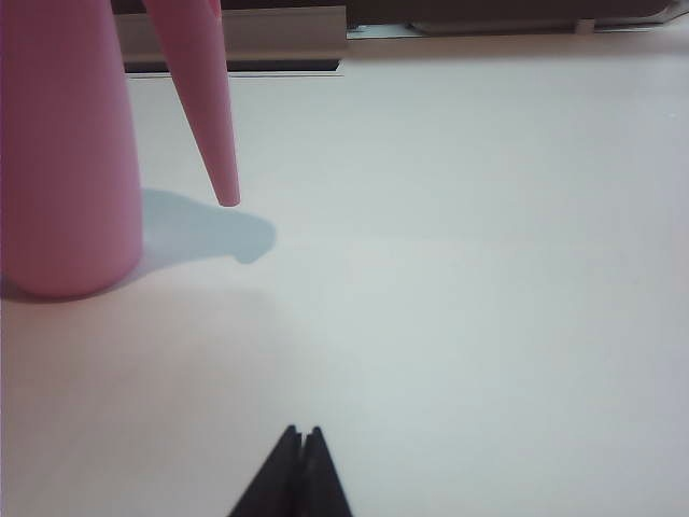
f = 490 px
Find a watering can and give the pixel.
(x=65, y=162)
